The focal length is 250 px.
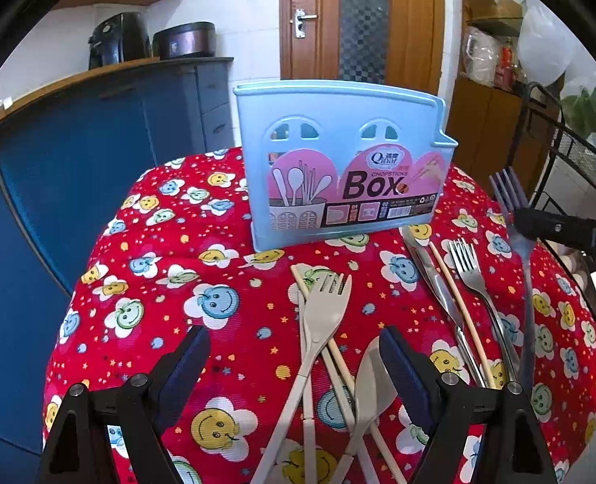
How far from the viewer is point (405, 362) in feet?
0.26

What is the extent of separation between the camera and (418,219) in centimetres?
22.9

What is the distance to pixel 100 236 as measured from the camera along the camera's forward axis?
0.25 metres

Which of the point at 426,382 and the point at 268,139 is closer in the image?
the point at 426,382

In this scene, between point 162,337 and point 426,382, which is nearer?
point 426,382

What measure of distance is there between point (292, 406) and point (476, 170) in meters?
1.14

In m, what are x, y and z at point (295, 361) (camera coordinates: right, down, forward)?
(-0.001, 0.073, 0.140)

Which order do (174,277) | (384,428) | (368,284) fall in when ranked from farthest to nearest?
(174,277), (368,284), (384,428)

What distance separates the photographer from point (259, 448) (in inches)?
3.74

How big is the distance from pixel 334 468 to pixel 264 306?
113 millimetres

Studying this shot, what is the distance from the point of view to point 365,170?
173mm

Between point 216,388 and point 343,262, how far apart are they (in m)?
0.13

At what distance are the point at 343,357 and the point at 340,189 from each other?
11.9cm

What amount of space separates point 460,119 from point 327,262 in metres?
1.23

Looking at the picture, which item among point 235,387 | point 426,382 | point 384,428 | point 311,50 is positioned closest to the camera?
point 426,382

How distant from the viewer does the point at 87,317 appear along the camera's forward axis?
0.15 meters

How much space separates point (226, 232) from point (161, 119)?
0.67m

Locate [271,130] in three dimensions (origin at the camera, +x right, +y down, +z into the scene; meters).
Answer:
(-0.017, -0.073, 0.149)

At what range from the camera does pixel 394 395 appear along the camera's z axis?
110 millimetres

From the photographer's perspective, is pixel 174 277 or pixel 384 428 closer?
pixel 384 428

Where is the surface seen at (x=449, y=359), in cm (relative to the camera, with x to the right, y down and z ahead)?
(10.4, 7.7, 13.1)

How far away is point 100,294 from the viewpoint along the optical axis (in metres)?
0.17

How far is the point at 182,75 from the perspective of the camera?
0.69 meters
